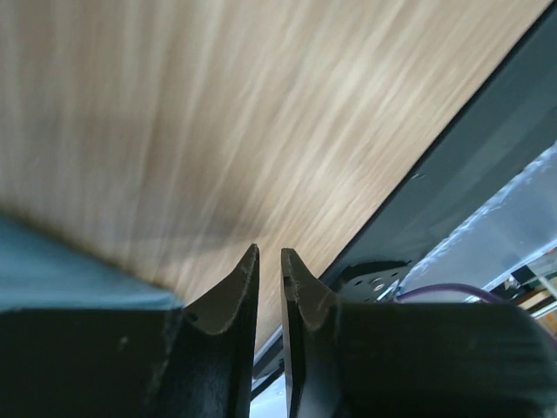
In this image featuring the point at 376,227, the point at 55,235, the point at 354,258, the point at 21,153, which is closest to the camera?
the point at 21,153

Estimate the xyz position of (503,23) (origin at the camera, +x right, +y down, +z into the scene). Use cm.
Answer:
(7.9, -6.6, 11.9)

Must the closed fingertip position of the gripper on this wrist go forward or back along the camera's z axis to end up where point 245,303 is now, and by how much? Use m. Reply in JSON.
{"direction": "back", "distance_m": 0.062}

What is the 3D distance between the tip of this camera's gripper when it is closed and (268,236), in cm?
1.6

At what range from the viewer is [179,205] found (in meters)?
0.122

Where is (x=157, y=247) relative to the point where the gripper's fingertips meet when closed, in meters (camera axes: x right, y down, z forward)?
(-0.045, -0.004, -0.015)

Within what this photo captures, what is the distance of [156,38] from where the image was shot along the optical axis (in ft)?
0.250

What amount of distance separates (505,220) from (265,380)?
0.957 feet

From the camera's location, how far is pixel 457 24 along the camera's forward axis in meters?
0.111

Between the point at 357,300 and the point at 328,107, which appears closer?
the point at 328,107

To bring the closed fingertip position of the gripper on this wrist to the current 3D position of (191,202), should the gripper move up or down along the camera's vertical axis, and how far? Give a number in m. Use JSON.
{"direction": "up", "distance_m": 0.021}

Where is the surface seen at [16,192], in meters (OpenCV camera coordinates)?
(-0.070, -0.005, 0.090)

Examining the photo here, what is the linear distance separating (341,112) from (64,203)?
9.3 centimetres

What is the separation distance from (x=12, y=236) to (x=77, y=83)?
53 mm

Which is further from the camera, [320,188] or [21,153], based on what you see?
[320,188]

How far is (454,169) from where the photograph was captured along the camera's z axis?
0.187m

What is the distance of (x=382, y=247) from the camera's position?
234 mm

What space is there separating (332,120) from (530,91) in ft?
0.349

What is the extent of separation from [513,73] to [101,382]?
0.177 meters

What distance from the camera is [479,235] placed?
310mm

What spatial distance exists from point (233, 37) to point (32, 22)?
0.135ft

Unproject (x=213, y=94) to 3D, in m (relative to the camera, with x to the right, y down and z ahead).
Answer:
(-0.018, -0.032, 0.093)

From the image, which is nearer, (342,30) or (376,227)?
(342,30)

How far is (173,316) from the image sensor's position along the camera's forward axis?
36 mm

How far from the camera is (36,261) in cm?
10.6

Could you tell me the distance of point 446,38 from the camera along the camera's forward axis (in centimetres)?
11.4

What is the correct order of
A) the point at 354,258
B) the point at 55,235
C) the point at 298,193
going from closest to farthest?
the point at 55,235, the point at 298,193, the point at 354,258
